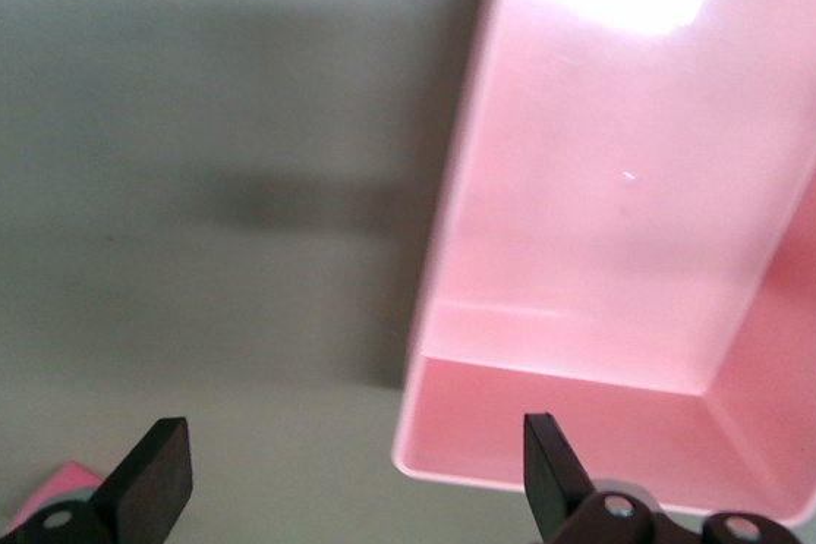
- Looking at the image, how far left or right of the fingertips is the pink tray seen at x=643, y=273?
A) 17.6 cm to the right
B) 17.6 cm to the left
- A
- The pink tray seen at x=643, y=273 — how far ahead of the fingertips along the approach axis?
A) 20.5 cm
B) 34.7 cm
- A
